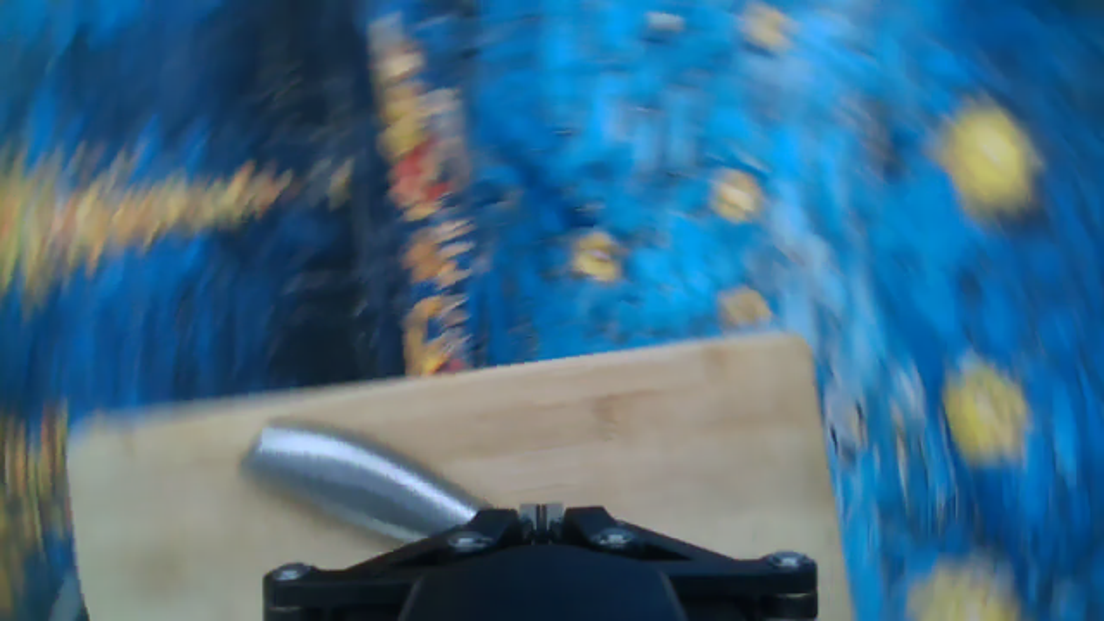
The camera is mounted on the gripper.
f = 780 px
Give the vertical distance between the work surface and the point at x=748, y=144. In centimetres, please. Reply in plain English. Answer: Relative to the work surface, the height of the point at x=748, y=144 is 0.0 cm.
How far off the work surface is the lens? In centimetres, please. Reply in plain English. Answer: The lens's height over the work surface is 36.0 cm.
